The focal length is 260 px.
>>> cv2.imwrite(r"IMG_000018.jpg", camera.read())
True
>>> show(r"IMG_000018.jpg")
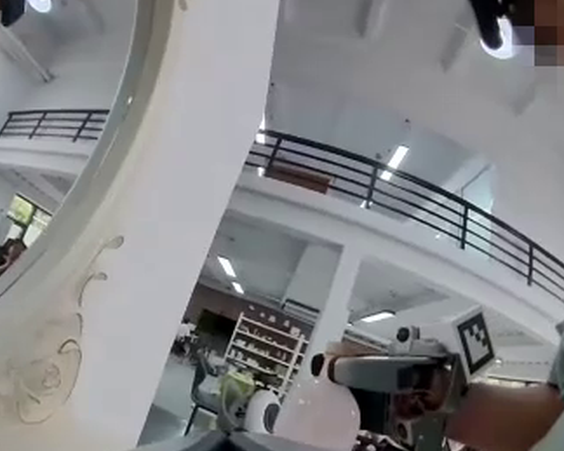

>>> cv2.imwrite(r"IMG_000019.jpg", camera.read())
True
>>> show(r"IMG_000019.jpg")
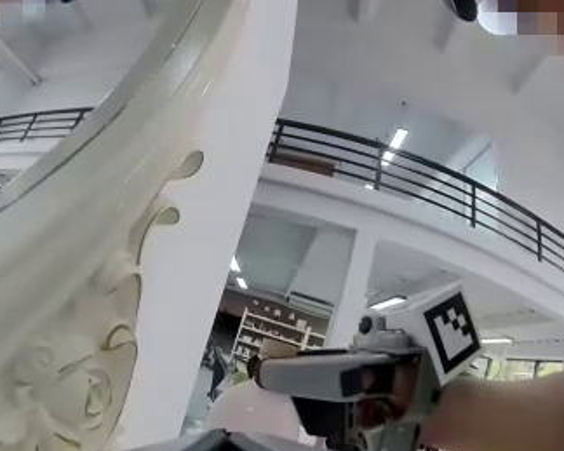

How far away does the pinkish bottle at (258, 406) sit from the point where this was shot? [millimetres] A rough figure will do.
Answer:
167
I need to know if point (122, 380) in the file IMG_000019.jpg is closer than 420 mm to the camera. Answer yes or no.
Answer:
Yes
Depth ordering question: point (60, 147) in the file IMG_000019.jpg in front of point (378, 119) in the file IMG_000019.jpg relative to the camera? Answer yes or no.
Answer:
Yes
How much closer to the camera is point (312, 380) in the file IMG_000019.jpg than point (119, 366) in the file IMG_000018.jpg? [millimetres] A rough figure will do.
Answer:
251
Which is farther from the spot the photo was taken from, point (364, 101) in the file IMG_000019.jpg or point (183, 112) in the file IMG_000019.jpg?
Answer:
point (364, 101) in the file IMG_000019.jpg
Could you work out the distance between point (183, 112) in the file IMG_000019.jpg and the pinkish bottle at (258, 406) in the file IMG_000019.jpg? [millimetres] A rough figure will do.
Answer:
237
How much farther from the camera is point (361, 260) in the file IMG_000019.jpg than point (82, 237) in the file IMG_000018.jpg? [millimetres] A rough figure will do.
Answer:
2541
